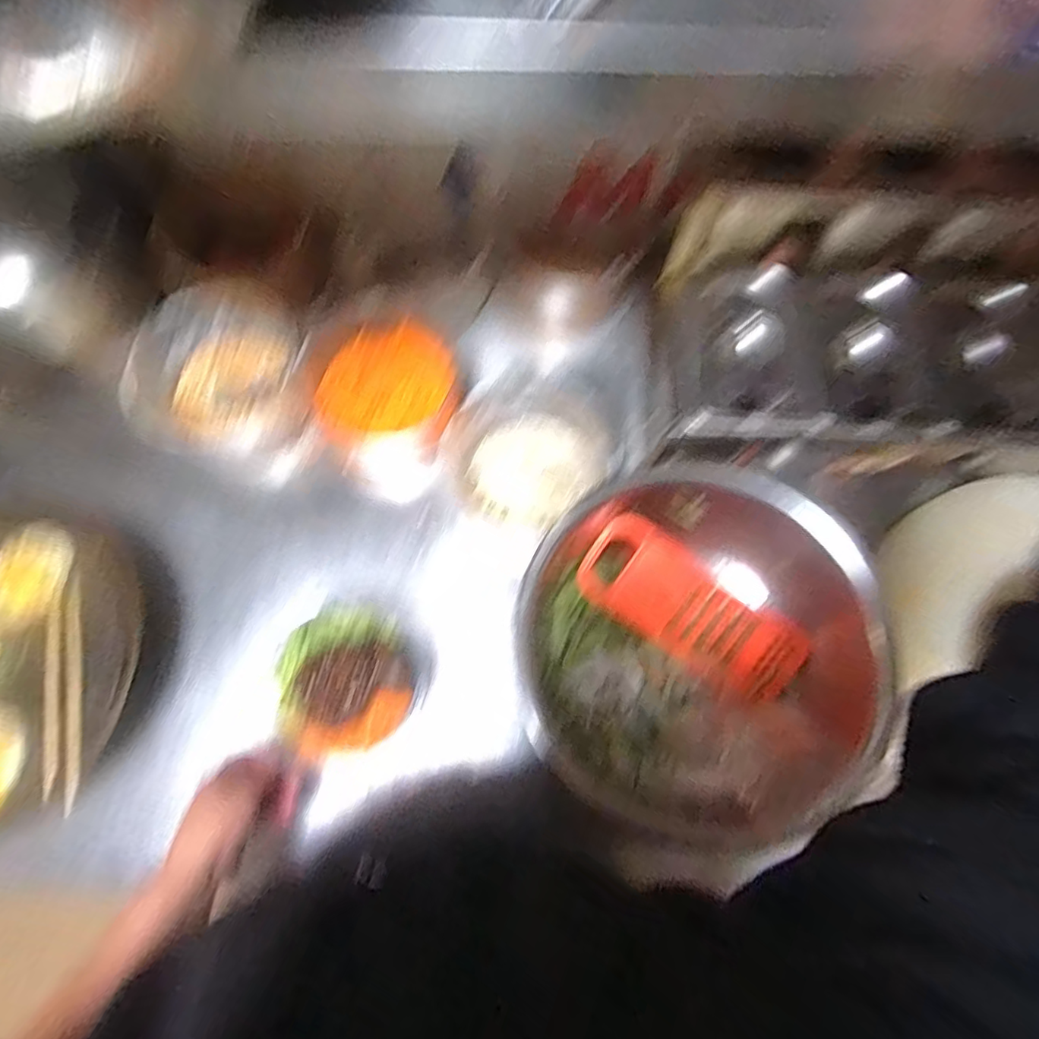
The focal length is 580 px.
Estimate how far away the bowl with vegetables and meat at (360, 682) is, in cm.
56.9
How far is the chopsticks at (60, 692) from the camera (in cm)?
52.9
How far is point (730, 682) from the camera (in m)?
0.516
